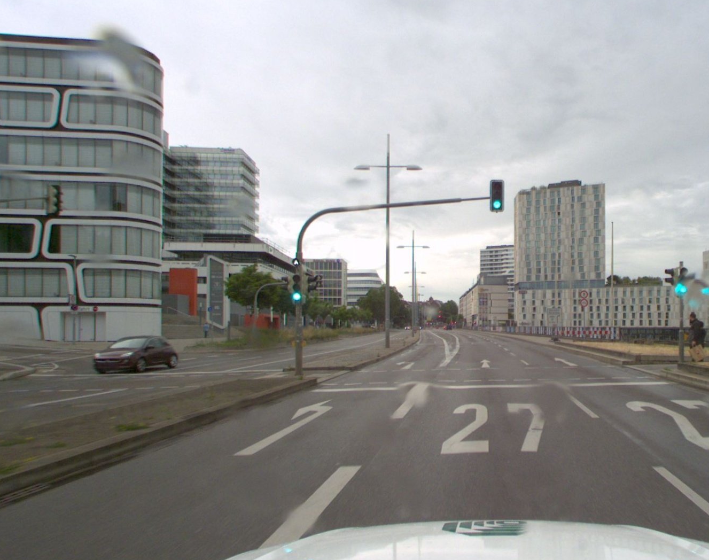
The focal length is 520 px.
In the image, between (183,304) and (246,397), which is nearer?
(246,397)

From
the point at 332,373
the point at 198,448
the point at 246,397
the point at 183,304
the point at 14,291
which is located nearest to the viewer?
the point at 198,448

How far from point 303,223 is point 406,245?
55372 mm

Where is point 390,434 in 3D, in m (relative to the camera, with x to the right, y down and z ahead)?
(0.55, 2.16, 7.31)

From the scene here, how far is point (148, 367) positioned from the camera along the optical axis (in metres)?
24.0

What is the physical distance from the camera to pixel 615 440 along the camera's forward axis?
5.91m

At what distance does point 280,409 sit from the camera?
10694 millimetres

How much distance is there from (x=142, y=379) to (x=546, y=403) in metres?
15.6

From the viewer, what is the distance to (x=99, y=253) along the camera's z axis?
49.1 metres

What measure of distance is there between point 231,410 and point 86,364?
71.2 feet

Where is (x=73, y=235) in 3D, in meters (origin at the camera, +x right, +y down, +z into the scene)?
(-21.67, -3.27, 49.39)

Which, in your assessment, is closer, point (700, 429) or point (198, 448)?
point (700, 429)

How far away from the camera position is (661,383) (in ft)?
36.3

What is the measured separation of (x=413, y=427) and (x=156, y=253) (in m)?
47.3

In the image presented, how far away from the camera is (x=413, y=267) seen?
7193 cm

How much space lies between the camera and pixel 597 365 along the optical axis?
1681cm

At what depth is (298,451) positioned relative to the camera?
6.69 m

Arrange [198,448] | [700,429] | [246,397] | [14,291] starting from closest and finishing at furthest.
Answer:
[700,429]
[198,448]
[246,397]
[14,291]

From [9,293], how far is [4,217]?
20.0ft

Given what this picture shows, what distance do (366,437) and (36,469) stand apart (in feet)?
11.6

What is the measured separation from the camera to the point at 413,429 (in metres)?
7.50

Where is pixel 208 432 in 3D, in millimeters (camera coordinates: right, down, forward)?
(-2103, 2326, 8519)

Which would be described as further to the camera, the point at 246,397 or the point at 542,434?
the point at 246,397
